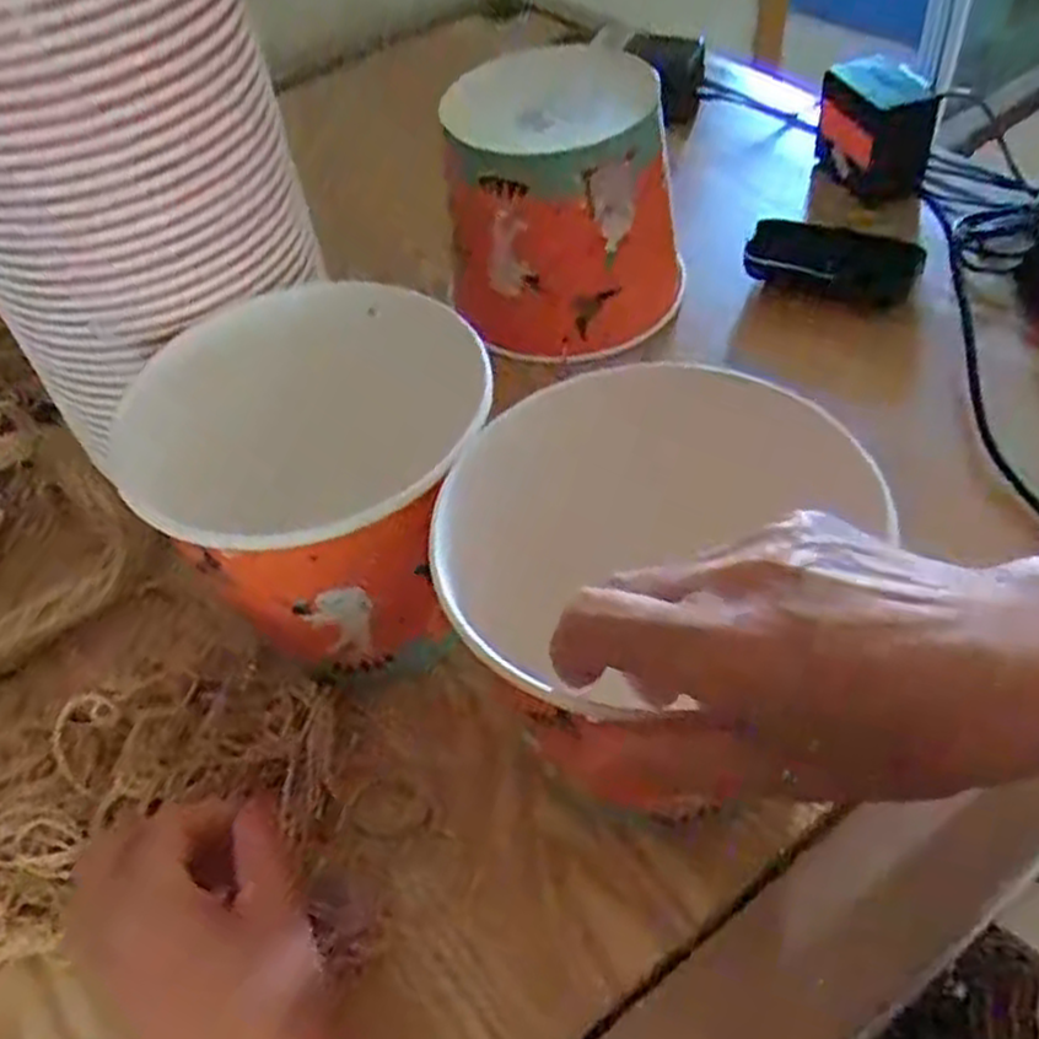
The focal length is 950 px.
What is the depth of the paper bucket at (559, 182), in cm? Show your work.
Edges: (559, 45), (559, 362)
Physical size ≈ 20.1 cm
Size in the image = 362 - 45 = 317 px
Depth = focal length * physical size / size in the image = 950 * 20.1 / 317 = 60.2 cm
